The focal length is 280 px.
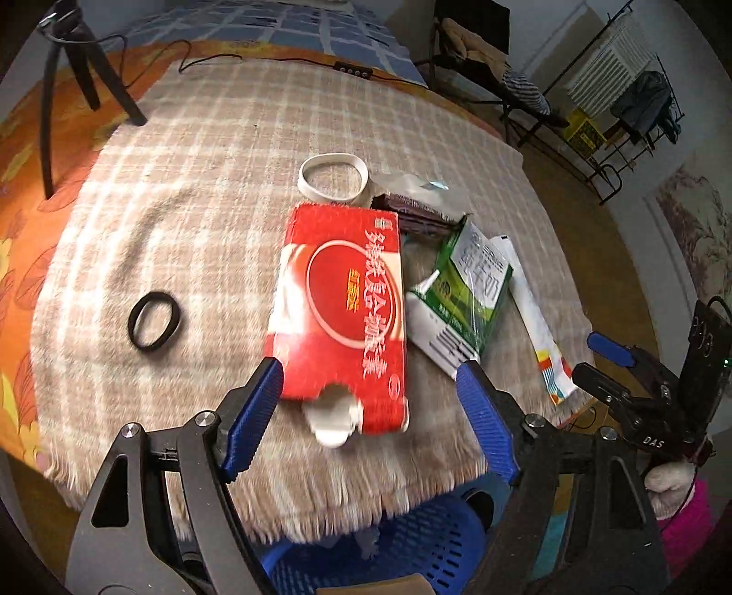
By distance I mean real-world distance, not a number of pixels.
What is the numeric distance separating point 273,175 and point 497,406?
0.229 metres

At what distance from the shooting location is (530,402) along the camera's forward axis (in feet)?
0.785

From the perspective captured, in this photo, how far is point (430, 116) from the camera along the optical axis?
38.7 cm

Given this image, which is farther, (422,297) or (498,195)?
(498,195)

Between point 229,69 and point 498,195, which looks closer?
point 229,69

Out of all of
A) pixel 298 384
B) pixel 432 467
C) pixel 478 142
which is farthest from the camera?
pixel 478 142

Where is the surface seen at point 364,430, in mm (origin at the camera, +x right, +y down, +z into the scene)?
(-1, 75, 137)

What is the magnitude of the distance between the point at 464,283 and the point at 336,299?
0.108 m

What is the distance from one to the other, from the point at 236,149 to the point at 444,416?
286 millimetres

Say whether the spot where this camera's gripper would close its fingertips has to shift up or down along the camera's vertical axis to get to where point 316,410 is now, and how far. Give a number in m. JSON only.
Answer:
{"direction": "down", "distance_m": 0.037}

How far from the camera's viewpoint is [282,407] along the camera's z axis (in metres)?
0.156

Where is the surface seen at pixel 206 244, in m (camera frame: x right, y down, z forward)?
(-0.112, -0.031, 0.173)

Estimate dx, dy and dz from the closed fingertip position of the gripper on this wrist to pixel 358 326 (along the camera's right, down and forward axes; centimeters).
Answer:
(-0.5, -1.4, 2.9)

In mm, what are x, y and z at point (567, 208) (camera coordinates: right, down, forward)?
(1233, -500, 1366)

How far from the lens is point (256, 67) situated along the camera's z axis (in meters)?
0.273

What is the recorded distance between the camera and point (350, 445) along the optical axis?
16.2 cm

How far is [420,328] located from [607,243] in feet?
7.763

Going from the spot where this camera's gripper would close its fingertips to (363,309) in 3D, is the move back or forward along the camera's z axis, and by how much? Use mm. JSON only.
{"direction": "forward", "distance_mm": 34}

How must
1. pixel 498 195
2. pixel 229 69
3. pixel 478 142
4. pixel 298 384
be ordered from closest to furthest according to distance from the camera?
pixel 298 384 → pixel 229 69 → pixel 498 195 → pixel 478 142

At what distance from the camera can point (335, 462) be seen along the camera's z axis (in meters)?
0.153

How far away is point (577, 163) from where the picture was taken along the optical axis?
2.001m

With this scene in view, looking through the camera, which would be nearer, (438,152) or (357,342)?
(357,342)

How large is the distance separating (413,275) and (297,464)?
0.169 m

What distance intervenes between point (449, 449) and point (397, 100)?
1.488 ft

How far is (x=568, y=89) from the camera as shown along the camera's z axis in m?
1.083

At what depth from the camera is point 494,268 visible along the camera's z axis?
9.37 inches

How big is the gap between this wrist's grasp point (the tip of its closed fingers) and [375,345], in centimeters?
2.6
